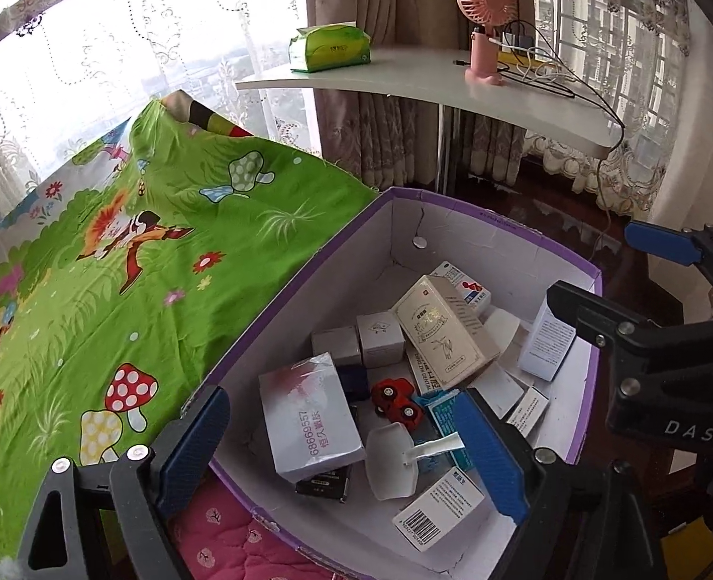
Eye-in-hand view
The distance from the open purple-edged box at pixel (487, 222) to pixel (433, 413) is 19.3 centimetres.
How much farther pixel (477, 150) is than the open purple-edged box at pixel (487, 222) from the camera: 96.5 centimetres.
In the depth comparison of pixel (128, 112) and the green cartoon bedsheet at pixel (120, 282), the closer one is the green cartoon bedsheet at pixel (120, 282).
Judging by eye, the red toy car at pixel (396, 401) is 25.9 centimetres from the camera.
Judging by eye, pixel (375, 196) is 34.4 centimetres from the camera.
